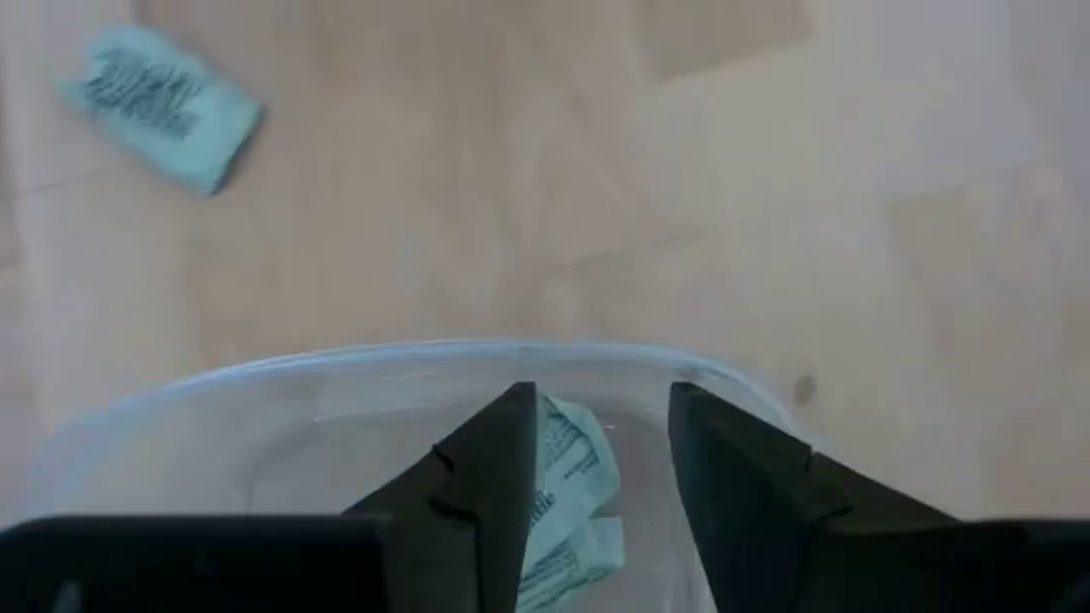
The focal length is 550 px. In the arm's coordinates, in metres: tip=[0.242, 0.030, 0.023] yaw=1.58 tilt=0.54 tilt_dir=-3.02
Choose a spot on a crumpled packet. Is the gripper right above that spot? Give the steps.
Crumpled packet: pixel (571, 486)
Where the gripper would land: (598, 404)
Gap right in the image ≈ -0.006 m
Gap up in the image ≈ -0.017 m
Image right, in the arm's axes = (cos(yaw), sin(yaw)) = (cos(1.58), sin(1.58)) = (-0.009, 1.000)
Image up, in the arm's axes = (-sin(yaw), cos(yaw)) = (-1.000, -0.009)
Move = gap right * image right + gap up * image up = -0.006 * (-0.009, 1.000) + (-0.017) * (-1.000, -0.009) = (0.017, -0.006) m
Goal = tip + move = (0.242, 0.030) + (0.017, -0.006) = (0.259, 0.024) m
Distance to move = sqrt(0.017^2 + (-0.006)^2) = 0.018 m
Lined up (within 0.02 m)? 0.018 < 0.02, so yes
